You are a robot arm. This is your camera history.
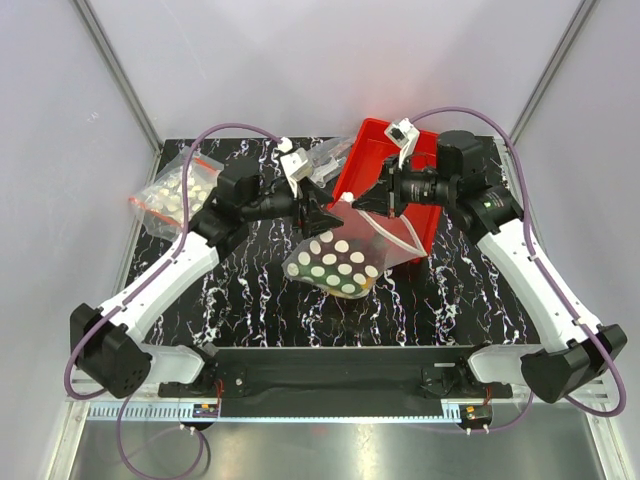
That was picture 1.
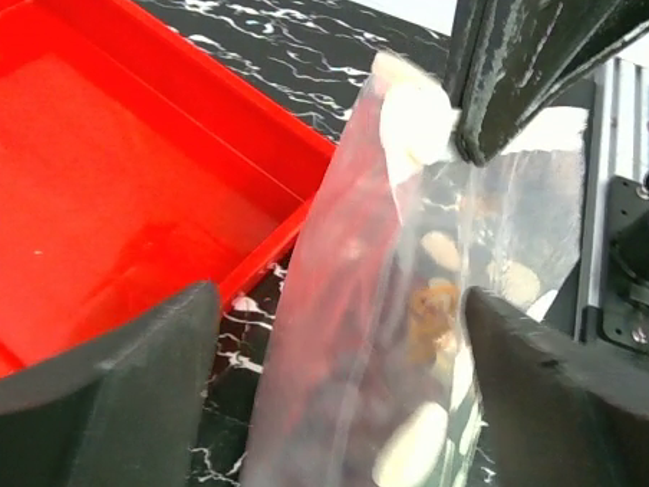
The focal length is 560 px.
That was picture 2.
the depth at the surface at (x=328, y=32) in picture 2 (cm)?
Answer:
Approx. 65.4 cm.
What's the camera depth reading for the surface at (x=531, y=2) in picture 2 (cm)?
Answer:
Approx. 11.2 cm.
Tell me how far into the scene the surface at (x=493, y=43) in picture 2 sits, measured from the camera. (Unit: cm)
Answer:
Approx. 11.6 cm.
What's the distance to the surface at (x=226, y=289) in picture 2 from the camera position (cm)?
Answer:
Approx. 39.1 cm.
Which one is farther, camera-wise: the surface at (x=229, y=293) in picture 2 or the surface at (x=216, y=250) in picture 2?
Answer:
The surface at (x=216, y=250) in picture 2.
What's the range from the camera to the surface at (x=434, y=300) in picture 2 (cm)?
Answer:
Approx. 13.5 cm.
